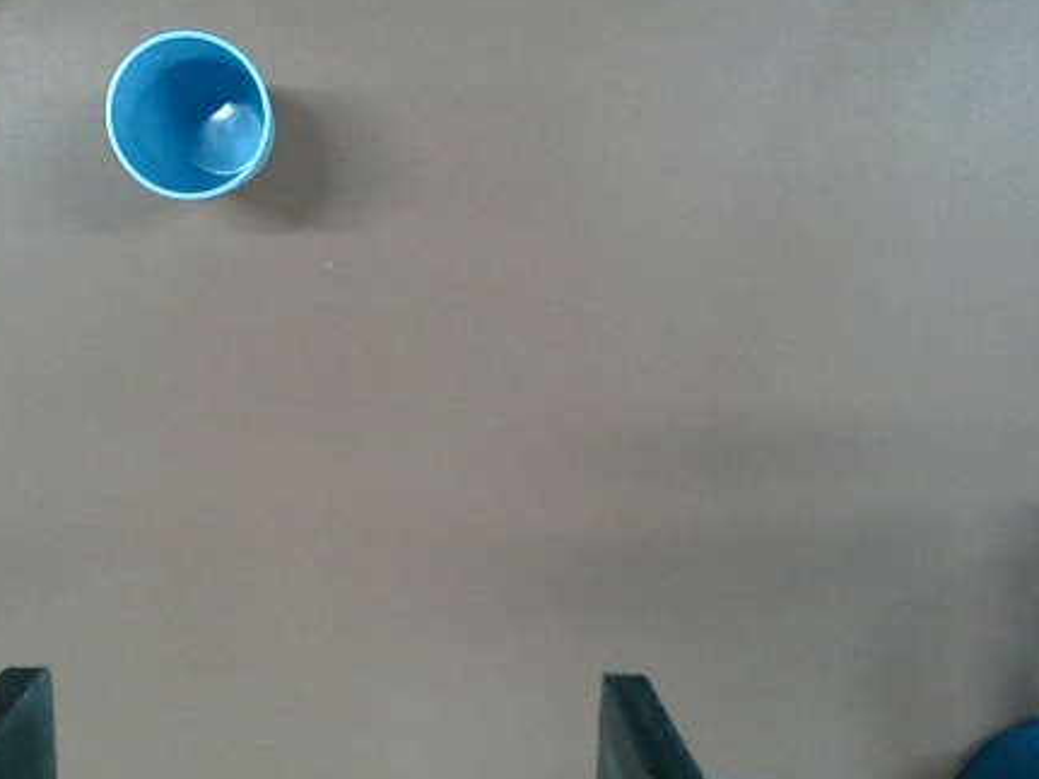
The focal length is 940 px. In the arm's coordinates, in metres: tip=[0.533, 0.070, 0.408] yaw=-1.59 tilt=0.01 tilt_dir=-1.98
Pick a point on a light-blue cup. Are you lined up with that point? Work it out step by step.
Light-blue cup: pixel (189, 107)
Where the gripper would land: (366, 376)
Gap right in the picture: about -0.098 m
Gap up in the picture: about 0.158 m
Picture right, in the arm's axes = (cos(yaw), sin(yaw)) = (cos(-1.59), sin(-1.59)) = (-0.019, -1.000)
Picture up, in the arm's axes = (-sin(yaw), cos(yaw)) = (1.000, -0.019)
Move = gap right * picture right + gap up * picture up = -0.098 * (-0.019, -1.000) + 0.158 * (1.000, -0.019) = (0.160, 0.095) m
New position = tip + move = (0.533, 0.070) + (0.160, 0.095) = (0.693, 0.165) m
Distance to move = sqrt(0.160^2 + 0.095^2) = 0.186 m
Lined up (within 0.02 m)? 0.186 >= 0.02, so no
